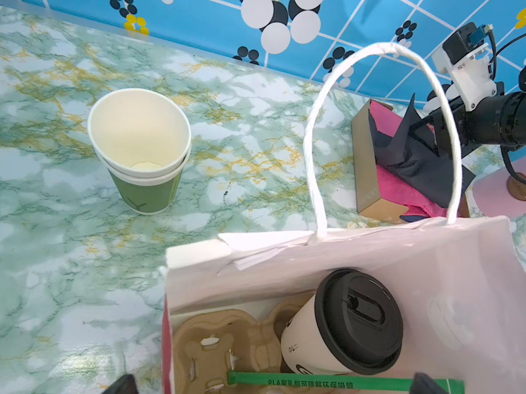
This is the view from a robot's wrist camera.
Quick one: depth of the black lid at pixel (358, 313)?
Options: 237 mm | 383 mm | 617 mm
237 mm
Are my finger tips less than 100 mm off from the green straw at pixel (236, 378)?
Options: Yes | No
No
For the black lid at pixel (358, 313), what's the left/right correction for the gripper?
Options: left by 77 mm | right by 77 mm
right by 77 mm
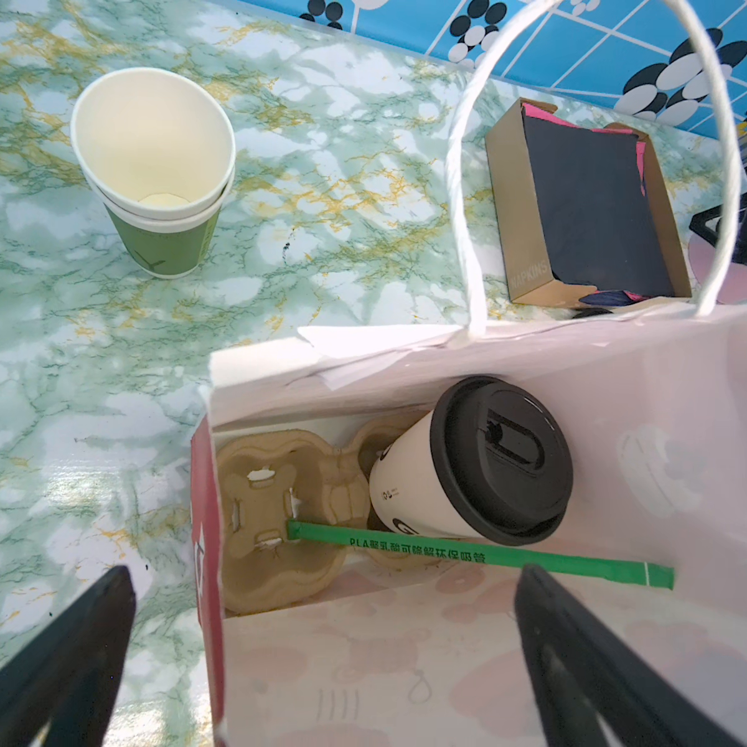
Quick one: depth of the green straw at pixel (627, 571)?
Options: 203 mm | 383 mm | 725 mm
203 mm
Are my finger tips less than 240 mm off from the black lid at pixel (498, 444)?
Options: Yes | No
Yes
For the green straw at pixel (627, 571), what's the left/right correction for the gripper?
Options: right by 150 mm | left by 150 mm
right by 150 mm
